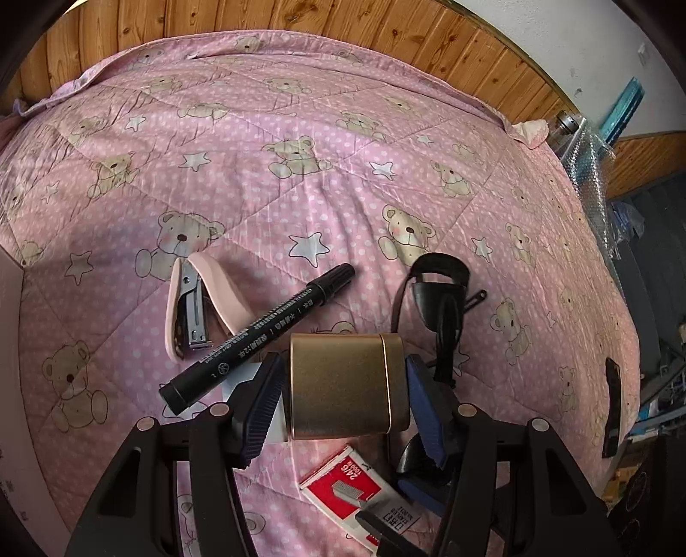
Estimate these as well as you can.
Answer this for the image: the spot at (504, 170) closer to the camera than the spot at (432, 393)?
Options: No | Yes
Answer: No
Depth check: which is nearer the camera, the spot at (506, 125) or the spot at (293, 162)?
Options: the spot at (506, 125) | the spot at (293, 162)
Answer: the spot at (293, 162)
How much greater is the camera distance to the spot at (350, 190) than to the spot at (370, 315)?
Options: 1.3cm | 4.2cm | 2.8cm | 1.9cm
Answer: 4.2cm
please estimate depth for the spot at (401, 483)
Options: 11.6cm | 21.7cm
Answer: 11.6cm
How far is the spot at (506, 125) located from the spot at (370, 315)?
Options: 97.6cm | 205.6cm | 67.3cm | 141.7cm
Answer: 67.3cm
